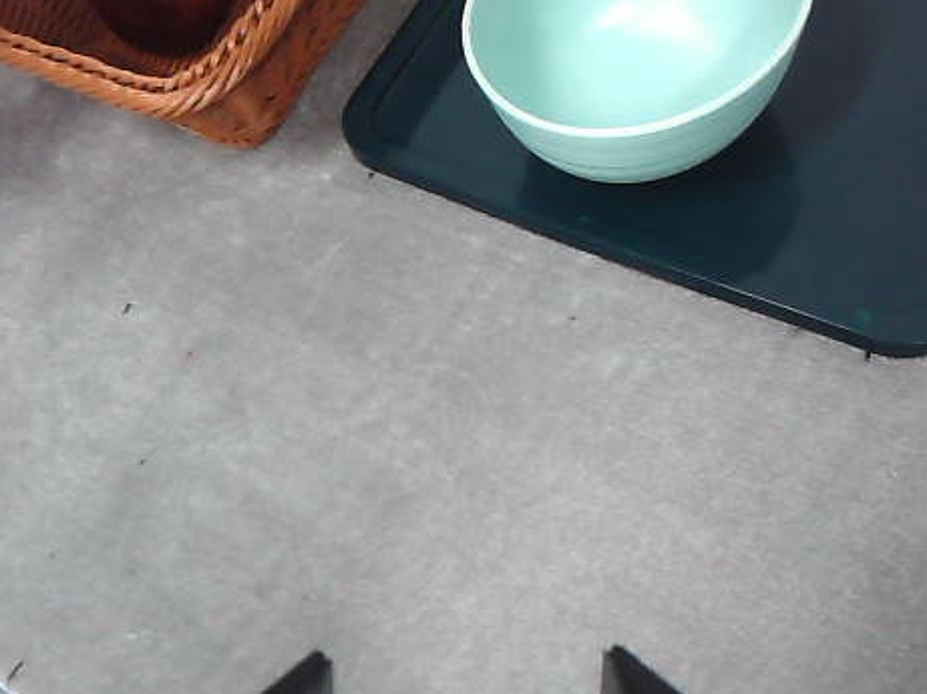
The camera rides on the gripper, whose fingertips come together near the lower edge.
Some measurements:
Query: Determine the lateral and vertical displacement of the end effector required to align it with the tray at (863, 214) in the gripper's own frame. Give it in centimeters. A rough figure will do. Digits only. Positive means right and up.
Result: (14, 4)
Query: For alignment with the bowl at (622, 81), how should the TCP move sideways and vertically in the tool frame? Give it in centimeters. A rough figure will do. Digits only. Count right and up as positive.
Result: (7, 8)
Query: If I want the fingers aimed exactly at the basket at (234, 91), how do I shift them without going forward? Give it in centimeters. A rough figure will do. Digits only. Use signs: + is right and up.
Result: (-9, 8)
Query: After going 13cm forward, am I still short of the bowl? (Y/N)
Result: Y
Query: Project the fingertip-to-basket vector onto the approach axis: how long is it? Give it in centimeters. A rough figure will do. Digits only.
Result: 29
